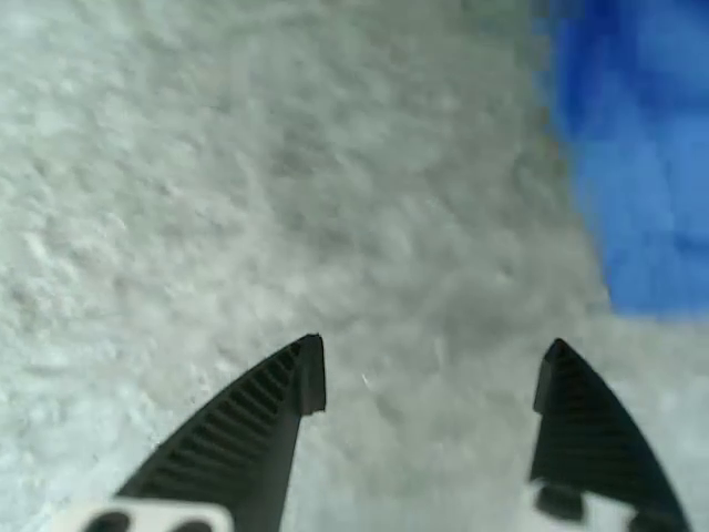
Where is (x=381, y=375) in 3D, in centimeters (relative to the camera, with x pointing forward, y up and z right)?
(16.4, -3.5, 0.9)

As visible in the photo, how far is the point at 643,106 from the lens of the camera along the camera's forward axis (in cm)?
12.2

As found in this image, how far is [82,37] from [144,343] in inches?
3.39

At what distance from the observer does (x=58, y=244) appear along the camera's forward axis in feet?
0.449

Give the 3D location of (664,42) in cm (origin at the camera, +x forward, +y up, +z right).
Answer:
(11.5, 5.2, 7.2)

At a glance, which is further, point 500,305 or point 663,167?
point 500,305

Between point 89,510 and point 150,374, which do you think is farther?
point 150,374

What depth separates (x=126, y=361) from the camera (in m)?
0.158

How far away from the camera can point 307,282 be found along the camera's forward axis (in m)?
0.145

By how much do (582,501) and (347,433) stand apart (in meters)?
0.109

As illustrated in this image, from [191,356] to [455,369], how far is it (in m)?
0.085

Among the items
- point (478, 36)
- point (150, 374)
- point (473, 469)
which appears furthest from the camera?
point (473, 469)

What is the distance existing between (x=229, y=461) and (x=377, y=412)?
90 millimetres

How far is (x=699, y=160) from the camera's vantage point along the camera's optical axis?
12.9 cm

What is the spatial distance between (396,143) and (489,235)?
0.037 m

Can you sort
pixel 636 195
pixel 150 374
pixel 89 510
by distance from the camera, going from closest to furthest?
1. pixel 89 510
2. pixel 636 195
3. pixel 150 374

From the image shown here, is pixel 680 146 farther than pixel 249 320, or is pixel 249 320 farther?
pixel 249 320

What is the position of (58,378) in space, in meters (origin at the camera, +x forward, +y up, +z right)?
(0.160, -0.035, -0.094)

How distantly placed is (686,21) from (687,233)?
0.056 meters

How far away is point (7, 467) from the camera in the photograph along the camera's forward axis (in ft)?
0.591

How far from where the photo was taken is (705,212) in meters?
0.137

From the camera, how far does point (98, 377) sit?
160 mm

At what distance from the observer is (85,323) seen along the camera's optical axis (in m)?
0.150
